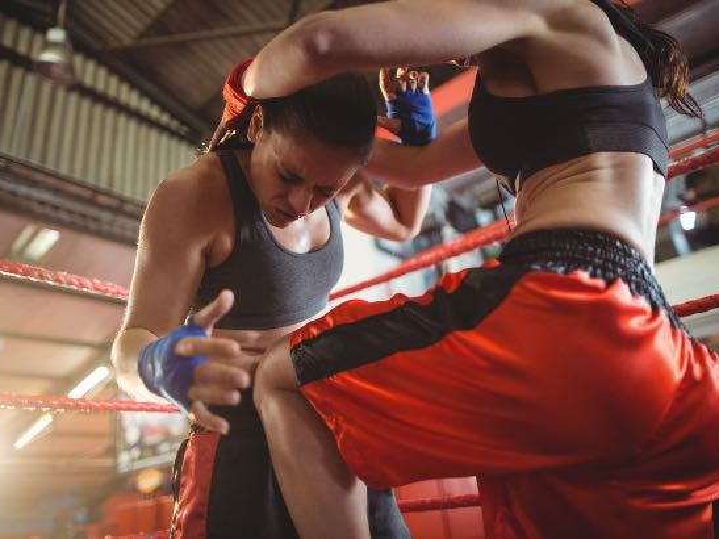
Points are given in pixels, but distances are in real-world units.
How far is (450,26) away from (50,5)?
6217mm

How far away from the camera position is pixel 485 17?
73cm

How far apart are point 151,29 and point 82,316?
134 inches

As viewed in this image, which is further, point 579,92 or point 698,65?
point 698,65

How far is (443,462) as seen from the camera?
2.12 feet

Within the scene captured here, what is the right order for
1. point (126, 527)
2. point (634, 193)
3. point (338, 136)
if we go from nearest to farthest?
point (634, 193) < point (338, 136) < point (126, 527)

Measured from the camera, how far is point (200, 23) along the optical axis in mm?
5328

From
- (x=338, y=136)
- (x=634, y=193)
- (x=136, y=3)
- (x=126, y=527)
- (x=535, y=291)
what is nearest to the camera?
(x=535, y=291)

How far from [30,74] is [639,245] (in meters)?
6.25

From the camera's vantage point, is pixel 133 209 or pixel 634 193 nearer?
pixel 634 193

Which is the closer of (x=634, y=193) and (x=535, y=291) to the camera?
(x=535, y=291)

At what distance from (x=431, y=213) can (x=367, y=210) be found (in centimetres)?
470

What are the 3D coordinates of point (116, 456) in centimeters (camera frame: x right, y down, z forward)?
(-396, 305, 808)

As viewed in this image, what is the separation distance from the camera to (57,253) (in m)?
5.10

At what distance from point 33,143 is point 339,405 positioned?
5.50 m

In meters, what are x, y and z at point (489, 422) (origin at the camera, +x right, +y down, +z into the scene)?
(0.16, 0.19, 0.62)

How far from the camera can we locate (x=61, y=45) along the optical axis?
14.4 feet

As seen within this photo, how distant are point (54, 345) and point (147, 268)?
6258 millimetres

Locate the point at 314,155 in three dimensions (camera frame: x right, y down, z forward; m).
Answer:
(-0.09, -0.24, 1.05)

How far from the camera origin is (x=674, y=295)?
13.8 feet

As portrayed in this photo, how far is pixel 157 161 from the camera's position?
613 centimetres

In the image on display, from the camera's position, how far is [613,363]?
0.58m

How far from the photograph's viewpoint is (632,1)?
287 centimetres
